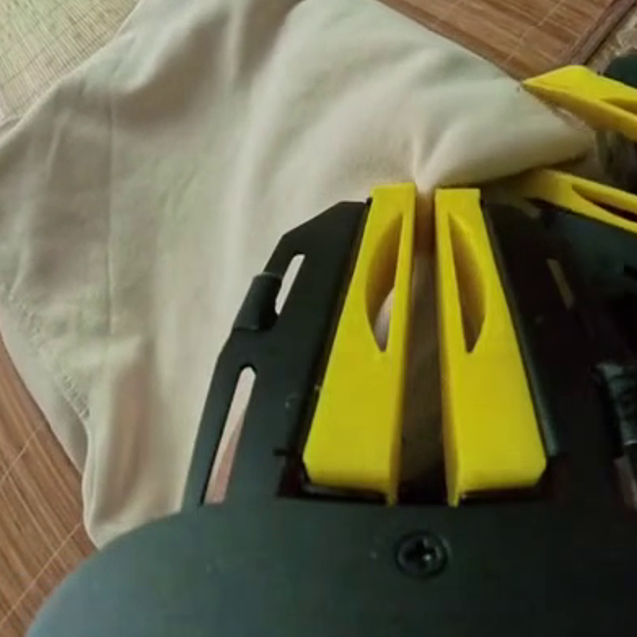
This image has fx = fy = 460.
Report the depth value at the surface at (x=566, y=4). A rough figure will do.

32 centimetres

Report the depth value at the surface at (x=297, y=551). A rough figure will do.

6 centimetres

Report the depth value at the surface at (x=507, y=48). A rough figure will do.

33 centimetres

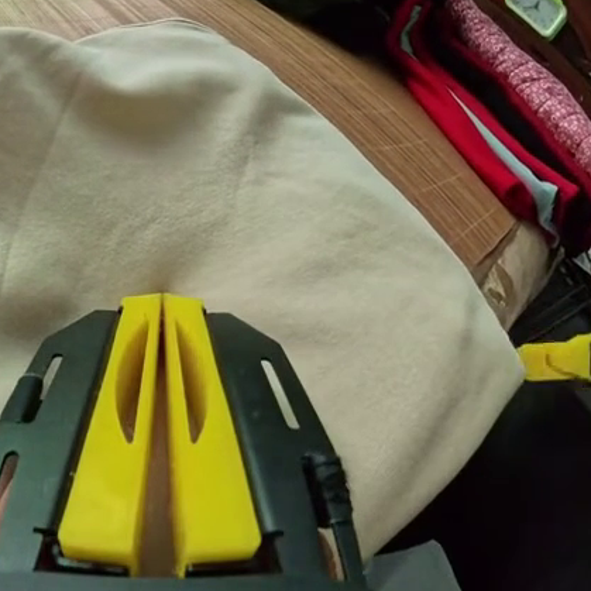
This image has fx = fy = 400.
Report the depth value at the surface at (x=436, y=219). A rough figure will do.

51 centimetres

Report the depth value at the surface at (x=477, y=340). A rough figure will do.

25 centimetres

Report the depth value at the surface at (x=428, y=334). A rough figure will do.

23 centimetres

